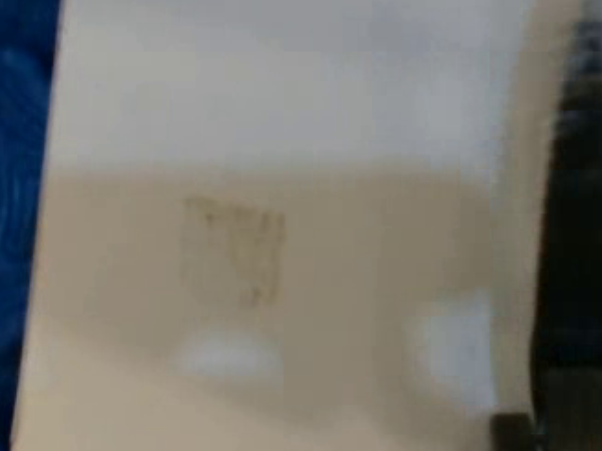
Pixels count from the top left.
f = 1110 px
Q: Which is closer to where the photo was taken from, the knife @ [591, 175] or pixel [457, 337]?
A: knife @ [591, 175]
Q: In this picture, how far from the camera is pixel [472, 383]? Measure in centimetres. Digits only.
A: 20.7
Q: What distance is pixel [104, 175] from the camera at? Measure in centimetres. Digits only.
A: 21.5
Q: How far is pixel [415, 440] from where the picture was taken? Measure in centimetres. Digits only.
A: 21.0
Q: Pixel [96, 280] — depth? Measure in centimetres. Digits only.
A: 21.6
